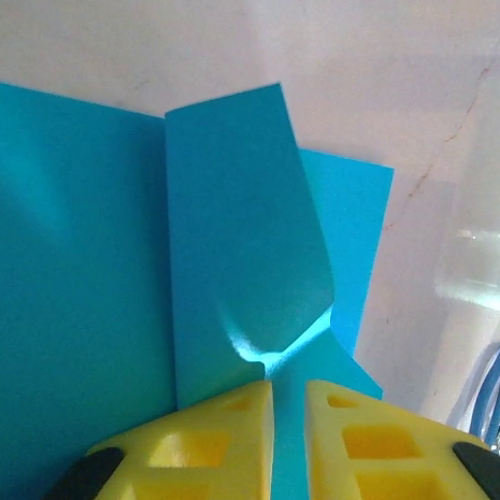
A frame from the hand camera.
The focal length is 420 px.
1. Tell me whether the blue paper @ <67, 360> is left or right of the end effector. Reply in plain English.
That's left.
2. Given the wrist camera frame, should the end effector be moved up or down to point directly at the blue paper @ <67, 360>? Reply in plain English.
Up, in the image.
